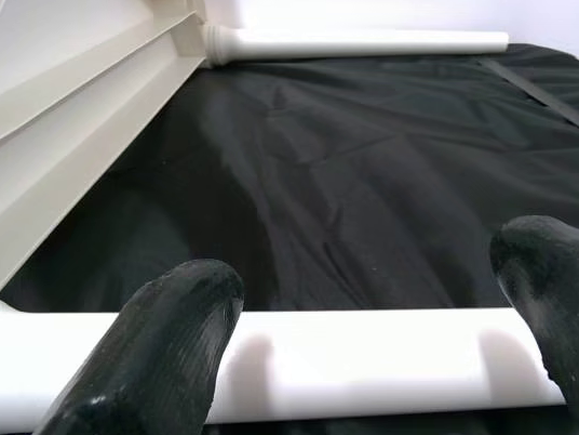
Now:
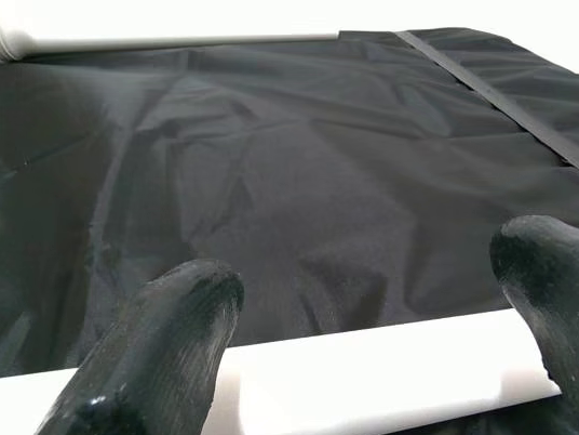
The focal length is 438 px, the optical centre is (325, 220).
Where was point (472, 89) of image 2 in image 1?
[545, 104]
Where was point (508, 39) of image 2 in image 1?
[576, 56]
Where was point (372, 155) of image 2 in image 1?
[461, 165]
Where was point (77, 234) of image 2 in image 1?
[231, 226]
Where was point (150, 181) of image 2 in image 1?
[274, 184]
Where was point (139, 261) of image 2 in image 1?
[289, 249]
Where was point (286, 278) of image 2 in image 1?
[415, 267]
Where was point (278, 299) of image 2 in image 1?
[412, 283]
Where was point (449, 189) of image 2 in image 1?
[538, 197]
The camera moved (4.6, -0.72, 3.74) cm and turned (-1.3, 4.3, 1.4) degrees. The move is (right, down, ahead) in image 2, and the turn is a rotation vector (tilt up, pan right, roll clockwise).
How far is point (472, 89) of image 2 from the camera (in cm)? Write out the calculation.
In image 1: (545, 104)
Lens distortion: small
Without the rotation = (545, 104) rotated by (1.3, -4.3, -1.4) degrees = (504, 93)
Disparity in x = 504 - 472 = 32 px
Pixels from centre = 504 - 325 = 179 px
Depth = (focal length · move right - pixels from centre · move ahead) / disparity = (438 · 4.6 - 179 · 3.74) / 32 = (2014.8 - 669.46) / 32 = 1345.34 / 32 = 42.0 cm
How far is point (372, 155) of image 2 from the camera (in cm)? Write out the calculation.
In image 1: (461, 165)
Lens distortion: small
Without the rotation = (461, 165) rotated by (1.3, -4.3, -1.4) degrees = (425, 153)
Disparity in x = 425 - 372 = 53 px
Pixels from centre = 425 - 325 = 100 px
Depth = (focal length · move right - pixels from centre · move ahead) / disparity = (438 · 4.6 - 100 · 3.74) / 53 = (2014.8 - 374) / 53 = 1640.8 / 53 = 31.0 cm
